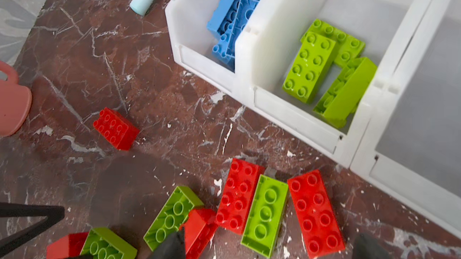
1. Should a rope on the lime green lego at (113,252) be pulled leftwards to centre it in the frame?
no
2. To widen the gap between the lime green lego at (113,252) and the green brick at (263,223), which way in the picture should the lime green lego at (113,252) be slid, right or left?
left
